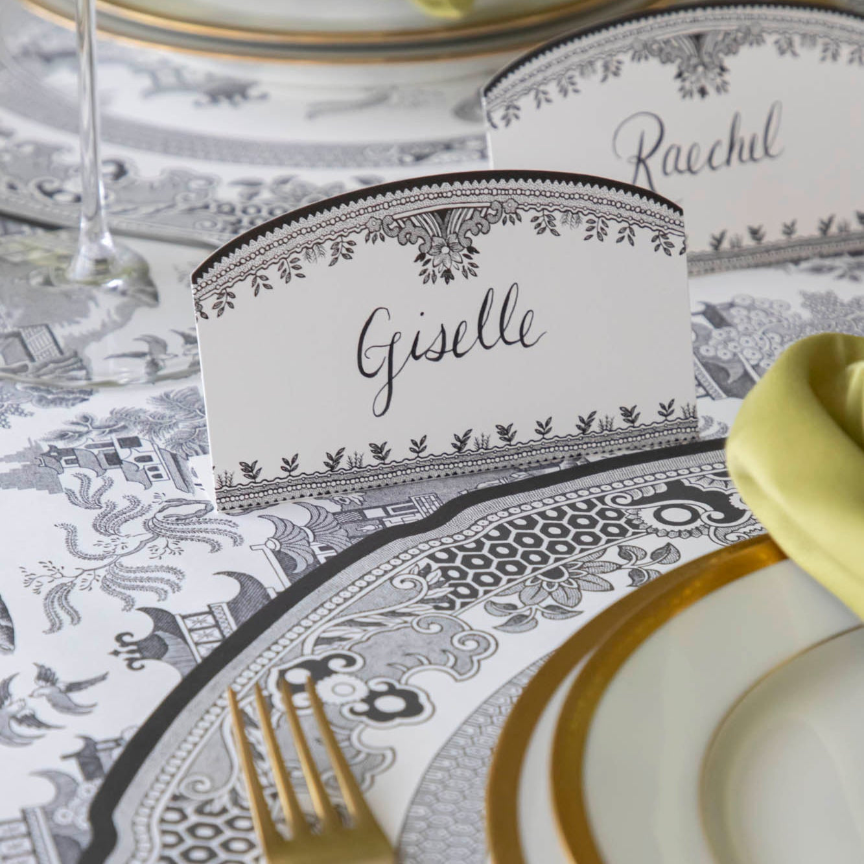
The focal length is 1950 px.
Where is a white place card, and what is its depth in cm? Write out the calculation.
Location: (445, 334)
Edges: (207, 375), (687, 292)
Apparent size = sqrt((687 - 207)^2 + (375 - 292)^2) = 487 px
Actual size ≈ 8.8 cm
Depth = focal length * actual size / apparent size = 1950 * 8.8 / 487 = 35.2 cm
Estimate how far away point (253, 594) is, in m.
0.329
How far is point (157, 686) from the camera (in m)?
0.307
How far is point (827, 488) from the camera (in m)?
0.307
